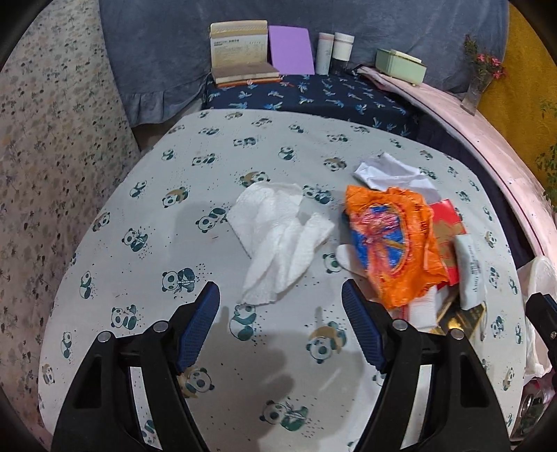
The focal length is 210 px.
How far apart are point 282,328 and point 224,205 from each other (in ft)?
0.475

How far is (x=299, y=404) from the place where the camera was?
4.83 inches

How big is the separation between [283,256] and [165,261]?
0.117m

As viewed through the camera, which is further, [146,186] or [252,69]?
[252,69]

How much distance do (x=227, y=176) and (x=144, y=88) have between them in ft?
2.038

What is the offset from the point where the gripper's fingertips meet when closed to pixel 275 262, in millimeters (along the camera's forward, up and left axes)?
(39, 5, 3)

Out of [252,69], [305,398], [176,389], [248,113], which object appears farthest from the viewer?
[252,69]

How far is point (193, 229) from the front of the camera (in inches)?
8.39

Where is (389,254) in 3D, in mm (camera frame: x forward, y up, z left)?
(171, -25, -98)

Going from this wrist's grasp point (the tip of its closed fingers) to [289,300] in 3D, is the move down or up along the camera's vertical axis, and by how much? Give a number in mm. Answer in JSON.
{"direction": "down", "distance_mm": 29}

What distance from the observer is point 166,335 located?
0.216 feet

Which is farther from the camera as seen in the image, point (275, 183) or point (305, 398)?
point (275, 183)

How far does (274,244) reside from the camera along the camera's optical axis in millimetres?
176

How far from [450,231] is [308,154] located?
215 millimetres

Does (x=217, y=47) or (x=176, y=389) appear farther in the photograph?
(x=217, y=47)

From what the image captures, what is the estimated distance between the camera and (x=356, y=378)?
13.5 centimetres

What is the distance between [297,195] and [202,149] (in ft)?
0.568

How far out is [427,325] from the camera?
13.7 cm

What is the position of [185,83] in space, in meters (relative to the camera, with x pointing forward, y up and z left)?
(0.587, 0.511, 0.335)

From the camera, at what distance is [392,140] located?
13.59 inches

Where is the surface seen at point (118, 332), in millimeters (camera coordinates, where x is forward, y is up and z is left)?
(140, -100, 151)

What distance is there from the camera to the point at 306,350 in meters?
0.150

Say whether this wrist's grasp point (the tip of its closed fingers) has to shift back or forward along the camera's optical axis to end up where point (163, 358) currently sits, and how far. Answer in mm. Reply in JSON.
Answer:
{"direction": "back", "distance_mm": 77}

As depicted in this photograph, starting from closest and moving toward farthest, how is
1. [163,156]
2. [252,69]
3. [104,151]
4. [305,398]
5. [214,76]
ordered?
[305,398]
[163,156]
[104,151]
[214,76]
[252,69]

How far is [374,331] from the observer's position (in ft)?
0.233

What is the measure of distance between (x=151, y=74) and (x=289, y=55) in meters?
0.503

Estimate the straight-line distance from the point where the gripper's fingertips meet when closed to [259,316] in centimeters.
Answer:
5.6
